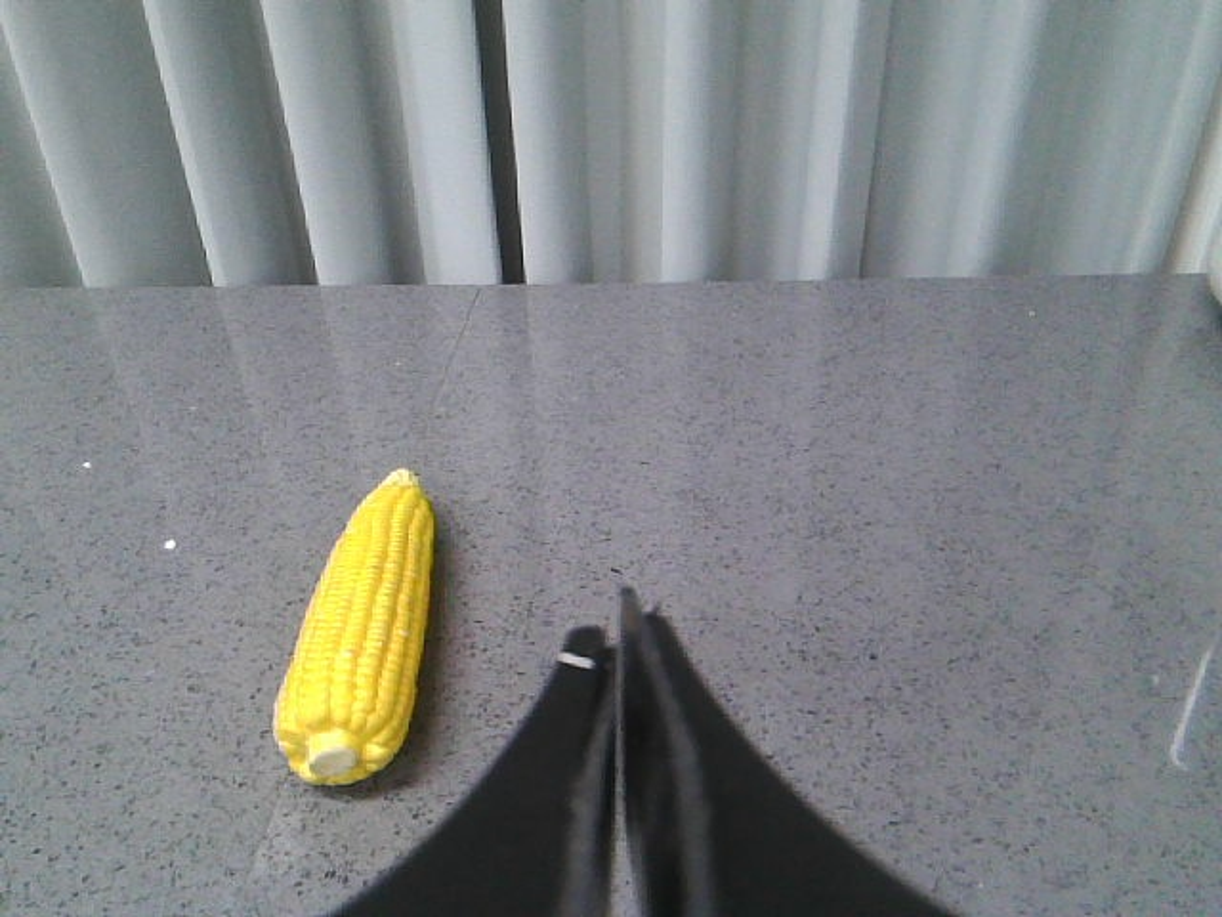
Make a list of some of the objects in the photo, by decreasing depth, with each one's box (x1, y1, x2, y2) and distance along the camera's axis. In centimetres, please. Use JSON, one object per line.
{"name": "white curtain", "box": [0, 0, 1222, 287], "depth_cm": 74.0}
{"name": "yellow corn cob", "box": [275, 470, 433, 785], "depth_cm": 34.0}

